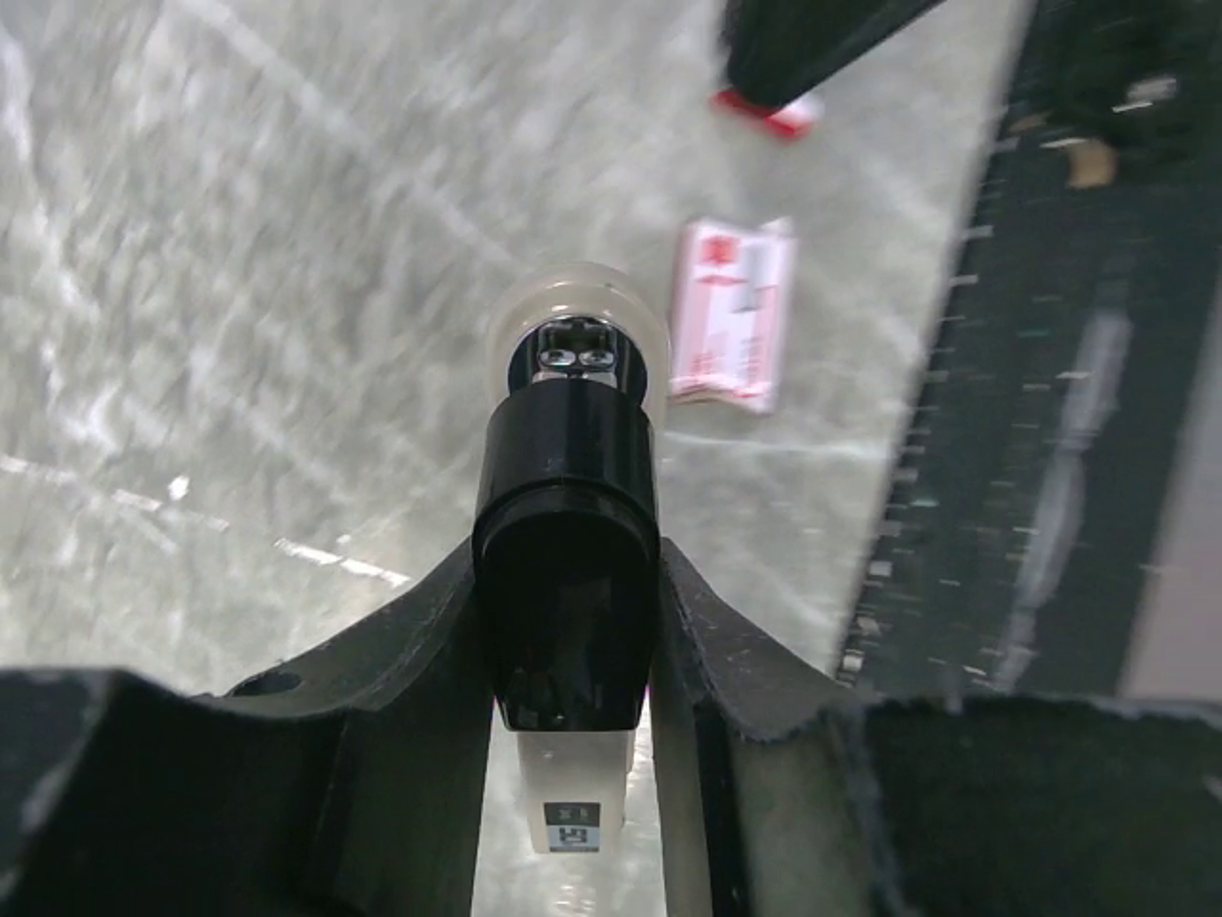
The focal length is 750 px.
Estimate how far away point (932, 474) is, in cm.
29.7
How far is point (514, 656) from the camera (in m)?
0.121
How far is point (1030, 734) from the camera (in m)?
0.033
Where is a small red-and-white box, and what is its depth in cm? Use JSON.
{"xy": [736, 272], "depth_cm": 28.0}
